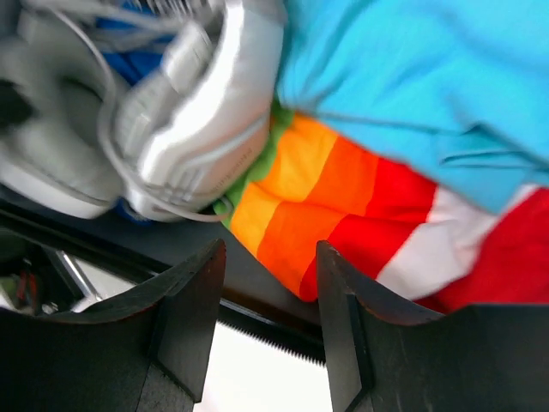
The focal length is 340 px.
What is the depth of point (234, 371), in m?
0.320
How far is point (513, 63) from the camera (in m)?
0.142
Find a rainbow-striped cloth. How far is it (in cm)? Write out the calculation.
Location: (315, 188)
Edge pixels: (235, 184), (477, 261)
Size in pixels = √((477 − 235)² + (261 − 184)²) = 254 px
Physical size ≈ 15.0 cm
Depth = focal length × physical size ÷ size in pixels = 340 × 15.0 ÷ 254 = 20.1 cm
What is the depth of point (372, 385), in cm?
6.3
